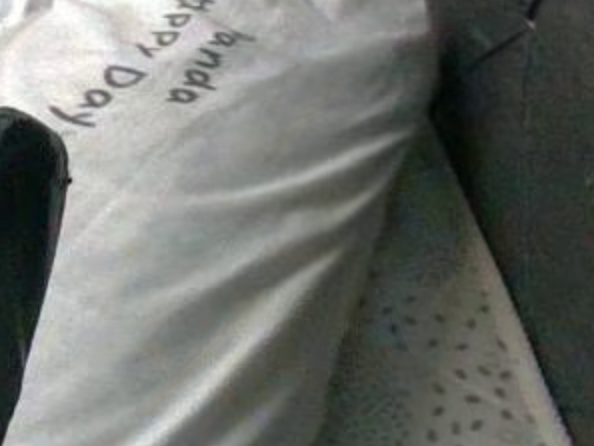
1. The spot at pixel x=87, y=383 or the pillow at x=205, y=187, which one's closer? Tell me briefly.
The spot at pixel x=87, y=383, it seems.
2. depth from camera for the spot at pixel x=533, y=319
Measure in metres. No need to be exact. Tell me briefly.
About 0.52 m.
3. Of the spot at pixel x=89, y=311 and the spot at pixel x=51, y=77, which one is farther from the camera? Tell me briefly.
I'd go with the spot at pixel x=51, y=77.
